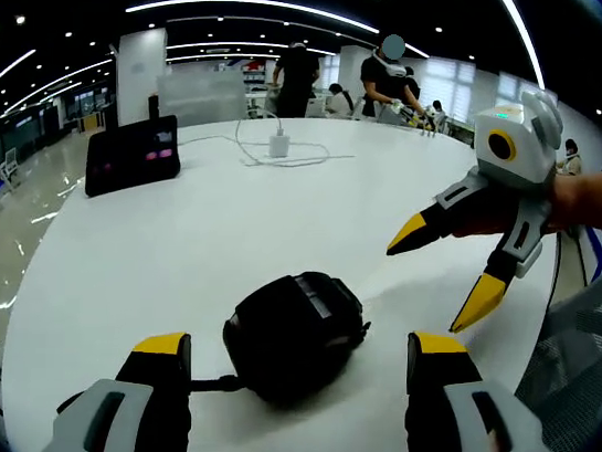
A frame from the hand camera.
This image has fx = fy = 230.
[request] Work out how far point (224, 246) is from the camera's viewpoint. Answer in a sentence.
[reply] The distance from the camera to point (224, 246) is 27.4 centimetres.
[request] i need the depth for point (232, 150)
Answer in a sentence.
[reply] The distance between the lens and point (232, 150) is 58.5 centimetres.
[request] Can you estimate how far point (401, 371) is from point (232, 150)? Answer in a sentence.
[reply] The estimated distance from point (401, 371) to point (232, 150) is 60.0 centimetres.
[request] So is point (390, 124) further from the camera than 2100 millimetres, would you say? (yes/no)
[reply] no
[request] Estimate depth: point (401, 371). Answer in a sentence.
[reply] From the viewpoint of this photo, point (401, 371) is 15.7 centimetres away.
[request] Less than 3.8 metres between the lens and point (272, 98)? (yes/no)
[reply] yes
